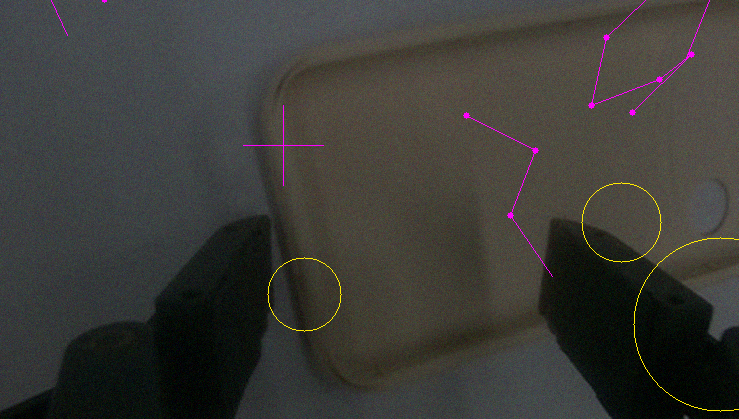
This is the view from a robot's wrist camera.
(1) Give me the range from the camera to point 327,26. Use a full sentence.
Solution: In this image, the depth of point 327,26 is roughly 4.2 inches.
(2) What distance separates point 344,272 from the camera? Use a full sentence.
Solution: The camera is separated from point 344,272 by 4.5 inches.
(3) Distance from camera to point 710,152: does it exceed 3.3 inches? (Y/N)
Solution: Y.
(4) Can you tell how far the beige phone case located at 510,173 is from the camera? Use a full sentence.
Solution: The distance from the camera to the beige phone case located at 510,173 is 4.8 inches.
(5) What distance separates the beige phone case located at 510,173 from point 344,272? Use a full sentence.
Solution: The estimated distance from point 344,272 to the beige phone case located at 510,173 is 2.0 inches.
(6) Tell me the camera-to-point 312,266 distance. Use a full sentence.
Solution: The depth of point 312,266 is 4.3 inches.
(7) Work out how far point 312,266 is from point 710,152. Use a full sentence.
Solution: The straight-line distance between point 312,266 and point 710,152 is 4.9 inches.
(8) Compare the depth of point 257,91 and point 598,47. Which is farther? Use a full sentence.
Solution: Checking point 257,91 against point 598,47, the farther from the camera turns out to be point 598,47.
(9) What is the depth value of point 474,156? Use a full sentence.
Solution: Point 474,156 appears at a camera distance of 4.7 inches.
